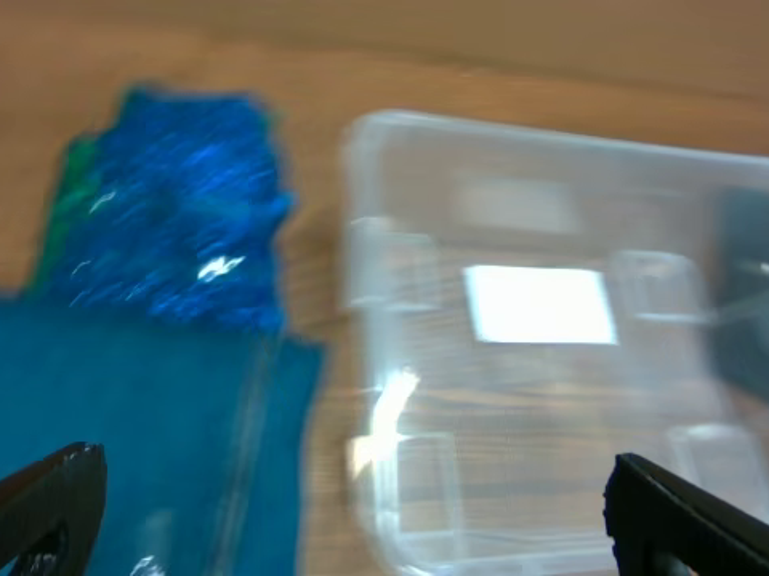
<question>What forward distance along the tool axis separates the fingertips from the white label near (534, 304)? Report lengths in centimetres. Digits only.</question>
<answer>33.6</answer>
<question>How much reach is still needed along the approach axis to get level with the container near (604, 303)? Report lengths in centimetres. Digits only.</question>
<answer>35.3</answer>
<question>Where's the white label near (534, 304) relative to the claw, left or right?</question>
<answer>right</answer>
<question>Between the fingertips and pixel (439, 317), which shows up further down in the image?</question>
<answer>the fingertips</answer>
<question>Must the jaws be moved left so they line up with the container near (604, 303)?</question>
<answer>no</answer>
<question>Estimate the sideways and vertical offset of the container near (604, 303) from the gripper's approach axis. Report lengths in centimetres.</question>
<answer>22.9 right; 14.8 down</answer>
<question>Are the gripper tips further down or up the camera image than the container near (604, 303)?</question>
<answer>down</answer>
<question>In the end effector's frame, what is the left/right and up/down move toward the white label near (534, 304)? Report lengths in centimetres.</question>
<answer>15.7 right; 14.1 down</answer>
